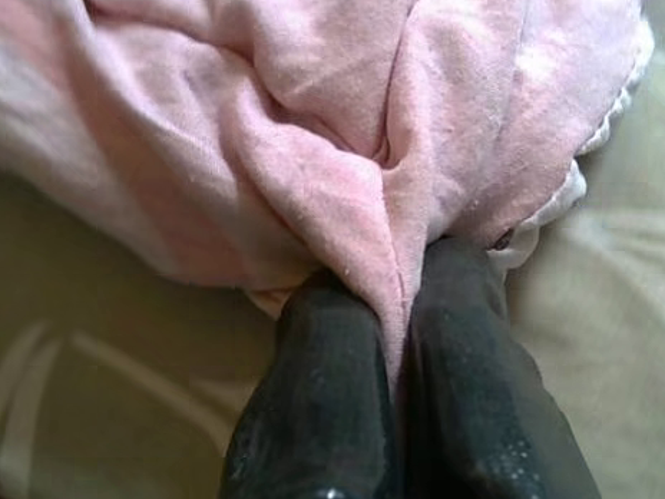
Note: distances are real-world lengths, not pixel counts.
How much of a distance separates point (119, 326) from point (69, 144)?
0.042 meters

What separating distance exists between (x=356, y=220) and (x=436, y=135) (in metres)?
0.023

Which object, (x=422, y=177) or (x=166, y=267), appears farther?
(x=166, y=267)

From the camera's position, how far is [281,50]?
98 millimetres

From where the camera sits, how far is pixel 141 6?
0.112m

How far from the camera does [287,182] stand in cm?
8.5

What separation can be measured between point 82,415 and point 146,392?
1.7 centimetres

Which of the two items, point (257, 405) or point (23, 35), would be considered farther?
point (23, 35)

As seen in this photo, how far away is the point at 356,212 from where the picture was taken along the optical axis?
7.9 centimetres

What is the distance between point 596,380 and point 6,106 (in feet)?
0.413

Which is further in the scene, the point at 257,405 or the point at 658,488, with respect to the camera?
the point at 658,488

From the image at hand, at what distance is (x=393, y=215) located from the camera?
8.3cm

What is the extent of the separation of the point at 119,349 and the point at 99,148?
0.046 m

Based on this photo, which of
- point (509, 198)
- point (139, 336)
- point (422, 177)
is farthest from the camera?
point (139, 336)

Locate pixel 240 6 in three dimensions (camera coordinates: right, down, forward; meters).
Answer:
(-0.017, -0.044, 0.104)

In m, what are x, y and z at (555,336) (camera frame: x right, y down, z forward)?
(0.045, 0.018, 0.112)

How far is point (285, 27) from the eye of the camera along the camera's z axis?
0.099 m

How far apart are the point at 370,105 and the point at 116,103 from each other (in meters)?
0.046

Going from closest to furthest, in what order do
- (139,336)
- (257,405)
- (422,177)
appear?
(257,405) → (422,177) → (139,336)

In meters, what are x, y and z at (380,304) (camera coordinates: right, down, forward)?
(0.006, 0.007, 0.074)

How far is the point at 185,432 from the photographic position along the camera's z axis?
125 mm

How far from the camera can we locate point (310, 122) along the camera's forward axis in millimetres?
97

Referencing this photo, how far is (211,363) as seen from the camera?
0.124 metres
